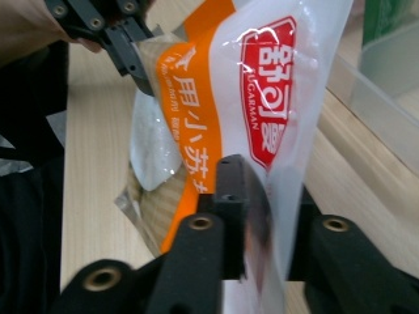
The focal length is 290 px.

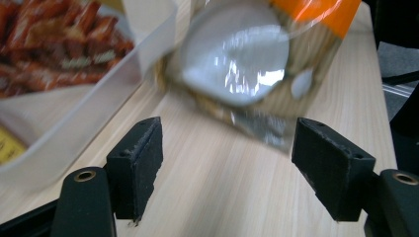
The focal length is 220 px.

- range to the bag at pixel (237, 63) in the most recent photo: 18 centimetres
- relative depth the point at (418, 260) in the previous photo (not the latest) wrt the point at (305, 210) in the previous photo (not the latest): 8 centimetres
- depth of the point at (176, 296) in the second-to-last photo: 5 centimetres
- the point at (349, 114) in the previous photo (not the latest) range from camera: 23 centimetres
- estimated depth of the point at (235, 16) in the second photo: 17 centimetres
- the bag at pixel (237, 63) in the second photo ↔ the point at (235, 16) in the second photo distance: 4 centimetres
